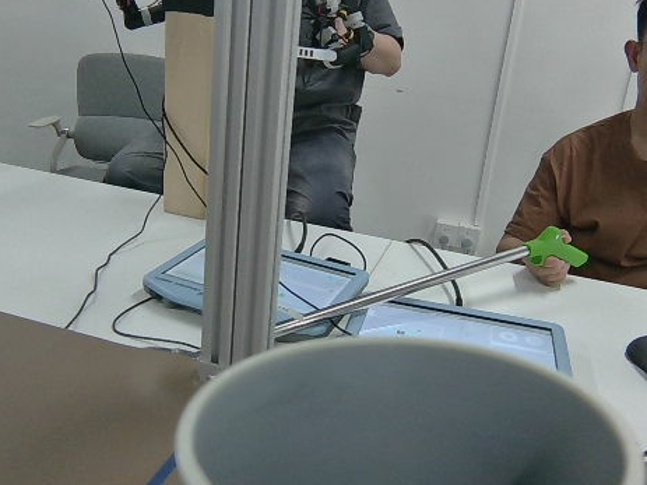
Does the spot at pixel (113, 271) fall at a range of less than 0.6m from the camera?
No
Camera distance of the spot at pixel (489, 176), in meters? Leave out the unit.
2.41
Quick check: how far is the spot at pixel (489, 176) from the spot at pixel (113, 271), in meters? Leave out the unit.
1.68
Depth reading at the spot at pixel (225, 136), in meters? Leave out the unit.
0.53
